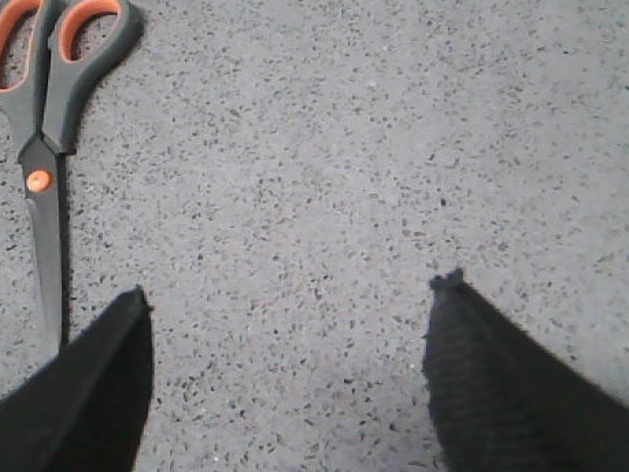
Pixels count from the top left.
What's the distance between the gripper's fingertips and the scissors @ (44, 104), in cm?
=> 23.5 centimeters away.
